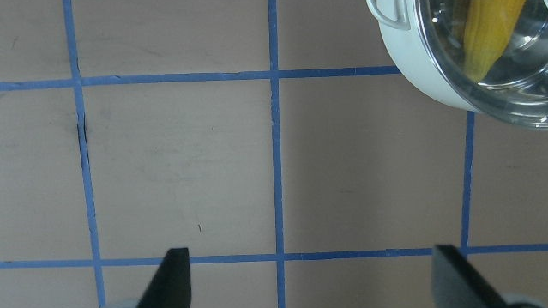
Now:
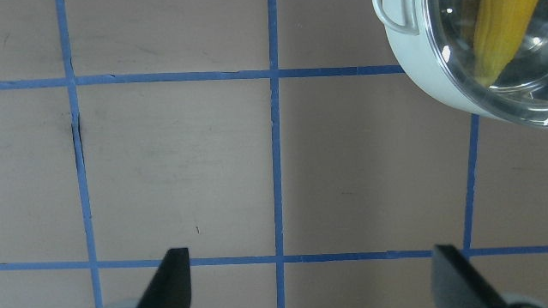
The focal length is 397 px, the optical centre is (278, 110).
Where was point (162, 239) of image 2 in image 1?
[165, 237]
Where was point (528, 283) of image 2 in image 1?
[525, 280]
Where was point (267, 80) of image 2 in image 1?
[268, 81]
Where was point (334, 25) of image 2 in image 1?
[332, 27]
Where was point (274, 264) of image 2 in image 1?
[274, 262]
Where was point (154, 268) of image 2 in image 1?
[155, 267]
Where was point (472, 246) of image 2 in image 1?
[469, 244]
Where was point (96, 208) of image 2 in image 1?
[100, 206]
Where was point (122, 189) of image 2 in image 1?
[125, 187]
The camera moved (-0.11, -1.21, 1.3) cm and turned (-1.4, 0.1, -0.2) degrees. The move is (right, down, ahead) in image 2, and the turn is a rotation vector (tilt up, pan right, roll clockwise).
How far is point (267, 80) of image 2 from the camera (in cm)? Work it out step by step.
In image 1: (268, 81)
Lens distortion: small
Corrected for the turn = (268, 81) rotated by (1.4, -0.1, 0.2) degrees = (267, 71)
Disparity in y = 71 − 80 = -9 px, too small to triangulate
Depth ≈ 46.7 cm
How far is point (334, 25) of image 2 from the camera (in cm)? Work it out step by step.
In image 1: (332, 27)
Lens distortion: small
Corrected for the turn = (332, 27) rotated by (1.4, -0.1, 0.2) degrees = (332, 17)
Disparity in y = 17 − 25 = -8 px, too small to triangulate
Depth ≈ 45.6 cm
